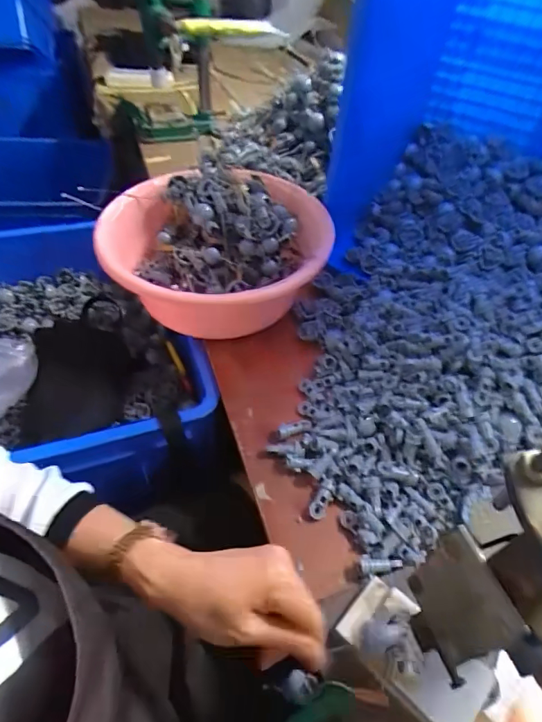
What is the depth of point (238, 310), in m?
0.597
